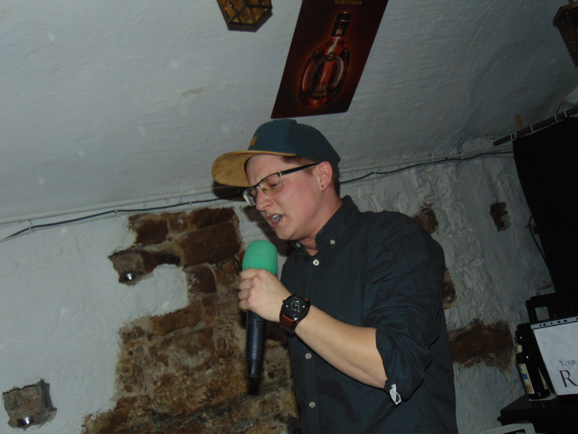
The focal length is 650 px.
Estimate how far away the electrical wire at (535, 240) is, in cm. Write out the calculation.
Endpoints: (530, 217), (545, 263)
True span ≈ 19.8 cm
Span in the image = sqrt((545 - 530)^2 + (263 - 217)^2) = 48 px
Distance = focal length * true span / span in the image = 650 * 19.8 / 48 = 268.1 cm
